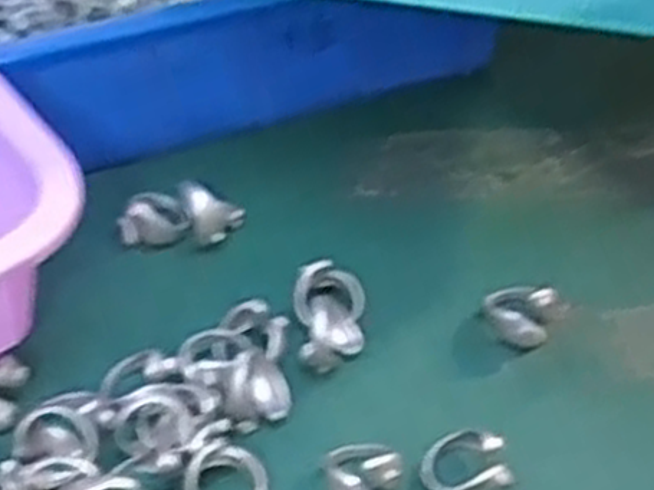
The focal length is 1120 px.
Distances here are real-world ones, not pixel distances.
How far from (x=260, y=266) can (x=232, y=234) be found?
0.063ft

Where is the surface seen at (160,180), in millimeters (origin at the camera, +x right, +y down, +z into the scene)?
(-69, -26, 464)

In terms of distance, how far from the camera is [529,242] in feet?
1.410

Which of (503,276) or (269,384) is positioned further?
(503,276)

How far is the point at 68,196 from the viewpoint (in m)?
0.354

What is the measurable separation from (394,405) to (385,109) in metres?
0.165

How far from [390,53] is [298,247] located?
102 millimetres

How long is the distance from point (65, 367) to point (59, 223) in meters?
0.069

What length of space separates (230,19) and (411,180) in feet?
0.317

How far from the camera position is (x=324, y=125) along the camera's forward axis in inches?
19.54

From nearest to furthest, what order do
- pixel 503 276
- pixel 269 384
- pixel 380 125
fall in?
1. pixel 269 384
2. pixel 503 276
3. pixel 380 125

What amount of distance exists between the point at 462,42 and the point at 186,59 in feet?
0.406

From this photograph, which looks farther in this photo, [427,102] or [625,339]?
[427,102]

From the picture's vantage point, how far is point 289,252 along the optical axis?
17.01 inches

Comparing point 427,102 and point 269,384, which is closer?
point 269,384

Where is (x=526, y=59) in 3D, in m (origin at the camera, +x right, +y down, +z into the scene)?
(0.092, -0.085, 0.522)

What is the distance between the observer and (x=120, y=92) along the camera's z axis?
432mm

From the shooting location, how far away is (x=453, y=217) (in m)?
0.442

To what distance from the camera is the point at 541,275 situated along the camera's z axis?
0.418 m

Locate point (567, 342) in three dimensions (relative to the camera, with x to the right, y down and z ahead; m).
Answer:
(0.086, 0.035, 0.399)

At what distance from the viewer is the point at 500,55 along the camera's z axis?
0.523m

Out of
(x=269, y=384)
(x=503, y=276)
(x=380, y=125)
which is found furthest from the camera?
(x=380, y=125)

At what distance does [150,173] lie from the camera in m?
0.467
